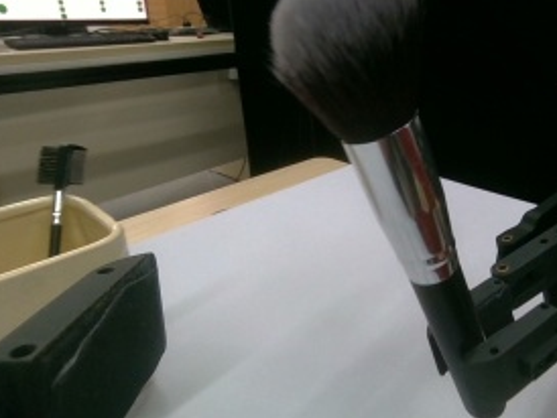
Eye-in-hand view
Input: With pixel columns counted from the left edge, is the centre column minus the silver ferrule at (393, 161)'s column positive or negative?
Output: Negative.
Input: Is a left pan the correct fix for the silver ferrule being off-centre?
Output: No.
